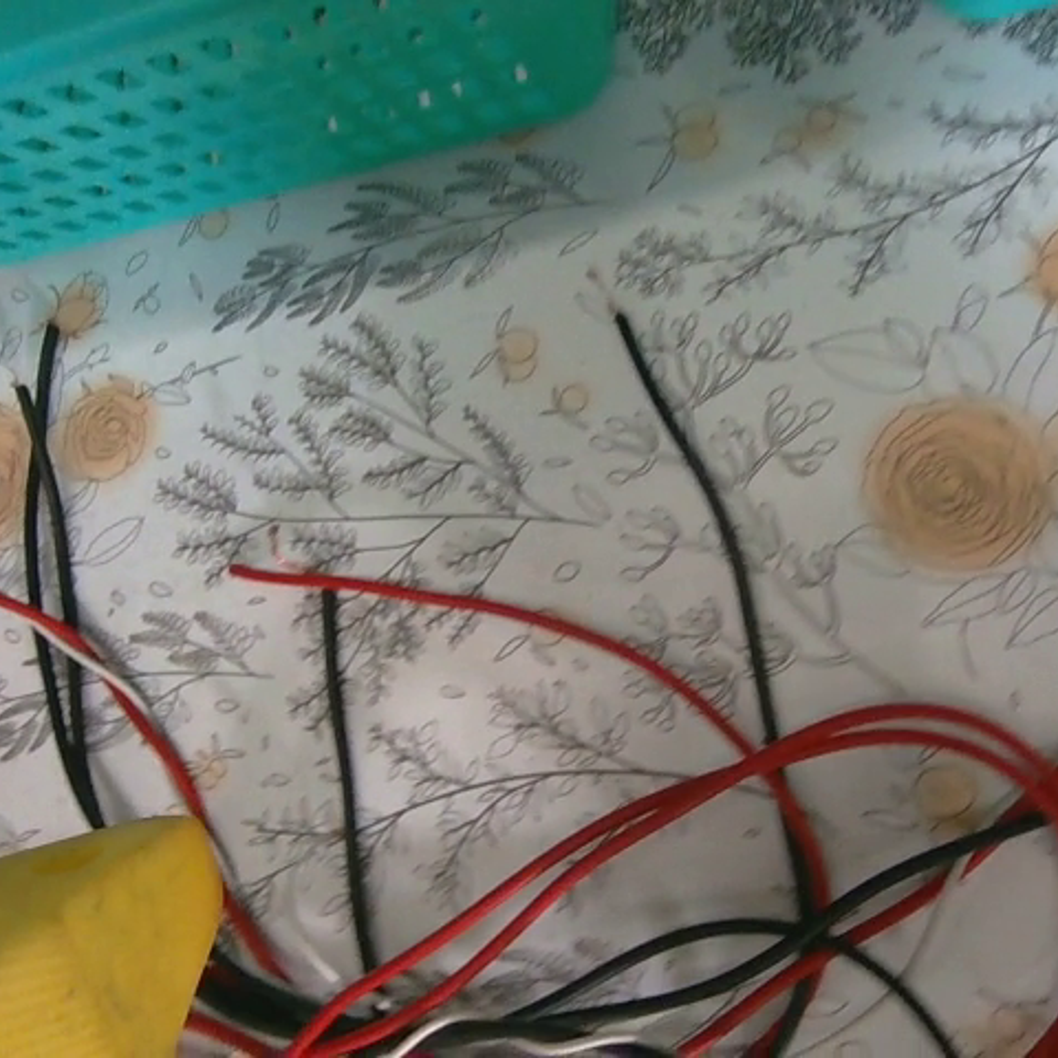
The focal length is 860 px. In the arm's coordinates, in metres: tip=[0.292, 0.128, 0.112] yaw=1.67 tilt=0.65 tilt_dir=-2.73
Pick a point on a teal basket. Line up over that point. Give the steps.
Teal basket: at (78, 126)
Where the gripper would land: (739, 772)
Offset right in the image ≈ -0.122 m
Offset up in the image ≈ 0.132 m
Image right, in the arm's axes = (cos(yaw), sin(yaw)) = (cos(1.67), sin(1.67)) = (-0.099, 0.995)
Image up, in the arm's axes = (-sin(yaw), cos(yaw)) = (-0.995, -0.099)
Move = offset right × image right + offset up × image up = -0.122 × (-0.099, 0.995) + 0.132 × (-0.995, -0.099) = (-0.119, -0.134) m
Target = tip + move = (0.292, 0.128) + (-0.119, -0.134) = (0.173, -0.006) m
Distance to move = √((-0.119)² + (-0.134)²) = 0.179 m
Lined up to begin with (within 0.02 m)? 0.179 ≥ 0.02, so no
